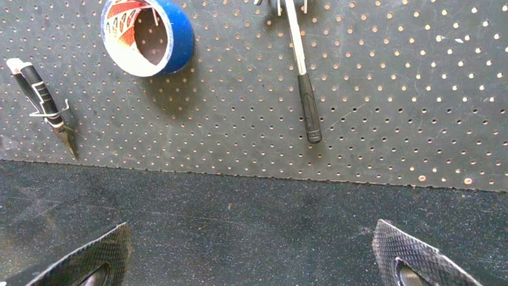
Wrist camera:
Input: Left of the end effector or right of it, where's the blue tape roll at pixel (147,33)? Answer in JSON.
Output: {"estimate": "left"}
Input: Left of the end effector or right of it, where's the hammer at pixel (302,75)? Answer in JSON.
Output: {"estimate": "right"}
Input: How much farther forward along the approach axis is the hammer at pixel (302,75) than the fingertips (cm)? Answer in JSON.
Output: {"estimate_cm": 22.4}
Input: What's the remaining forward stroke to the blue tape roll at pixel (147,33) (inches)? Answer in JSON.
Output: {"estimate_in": 11.2}
